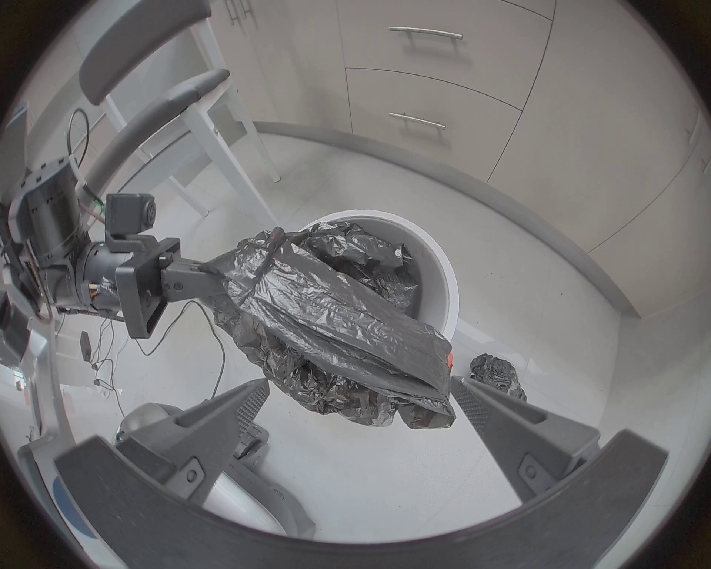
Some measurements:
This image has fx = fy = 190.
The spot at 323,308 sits 12 cm from the camera.
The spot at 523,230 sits 50 cm from the camera.
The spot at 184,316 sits 48 cm from the camera.
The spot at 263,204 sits 33 cm from the camera.
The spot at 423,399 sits 13 cm from the camera.
